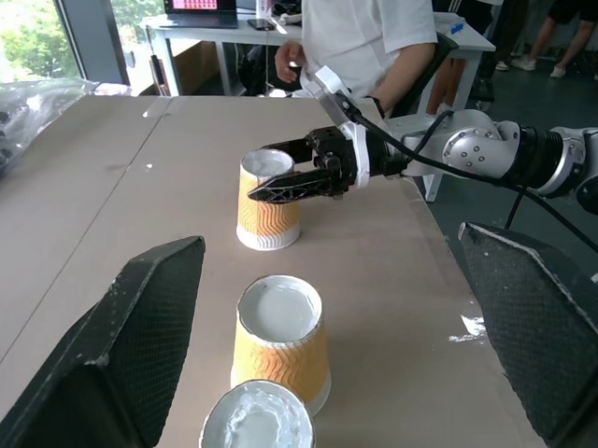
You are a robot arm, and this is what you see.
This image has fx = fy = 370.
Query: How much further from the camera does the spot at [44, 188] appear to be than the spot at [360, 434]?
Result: roughly 8.5 inches
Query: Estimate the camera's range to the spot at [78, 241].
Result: roughly 15.2 inches
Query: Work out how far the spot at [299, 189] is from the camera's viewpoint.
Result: roughly 12.8 inches
